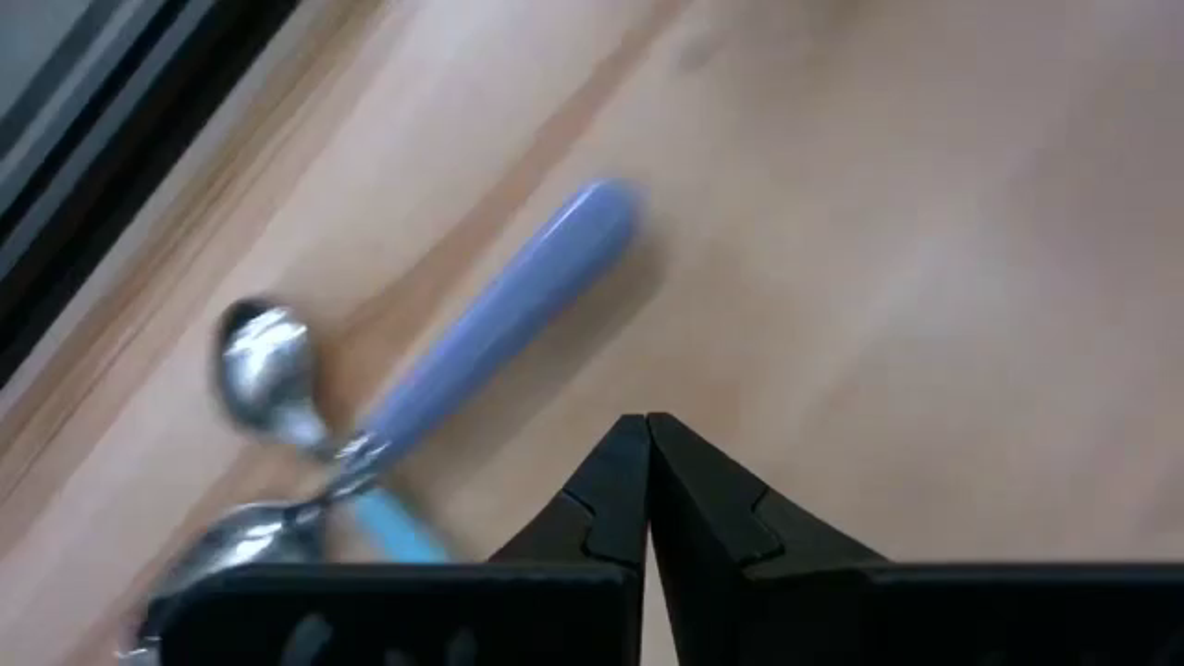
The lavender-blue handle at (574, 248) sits 14 centimetres from the camera.
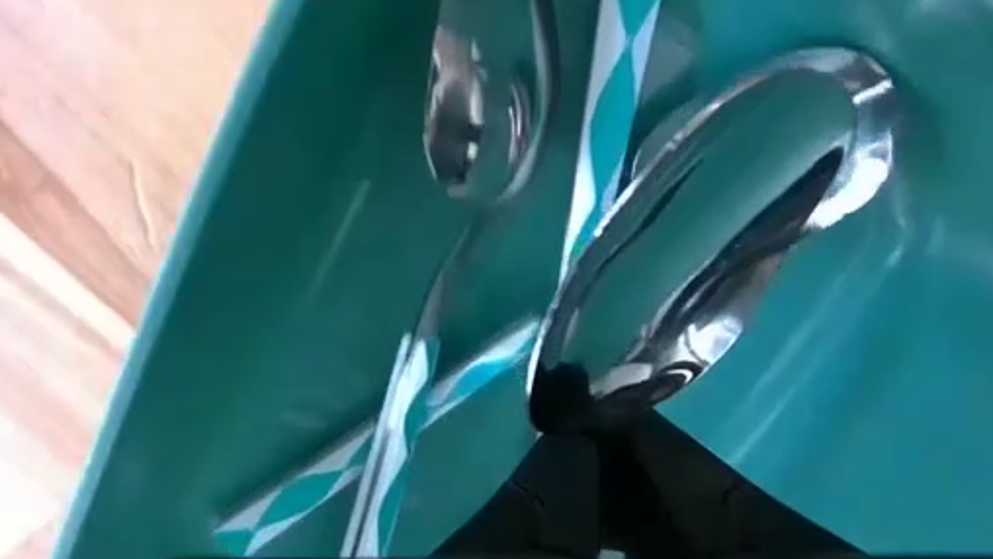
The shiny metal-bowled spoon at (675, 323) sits 10 centimetres from the camera.
